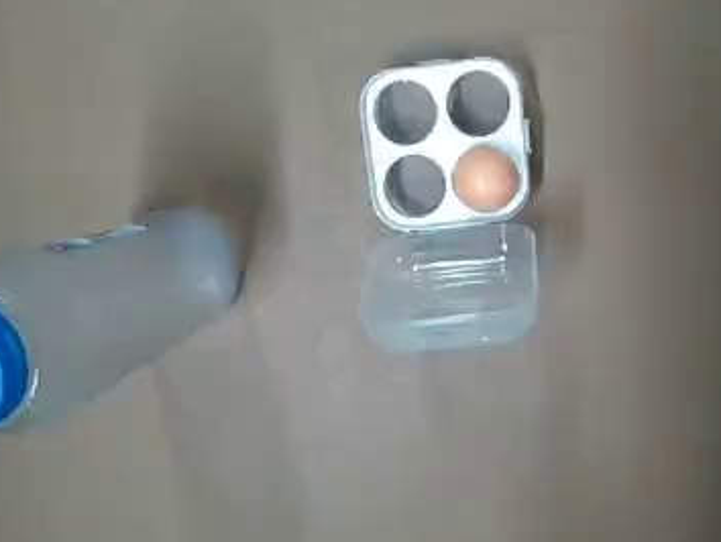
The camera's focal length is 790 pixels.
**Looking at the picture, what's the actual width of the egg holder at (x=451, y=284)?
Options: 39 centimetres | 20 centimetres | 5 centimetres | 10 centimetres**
10 centimetres

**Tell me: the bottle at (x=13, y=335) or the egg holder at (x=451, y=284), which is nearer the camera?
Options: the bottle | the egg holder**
the bottle

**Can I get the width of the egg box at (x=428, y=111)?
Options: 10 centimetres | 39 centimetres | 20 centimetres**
10 centimetres

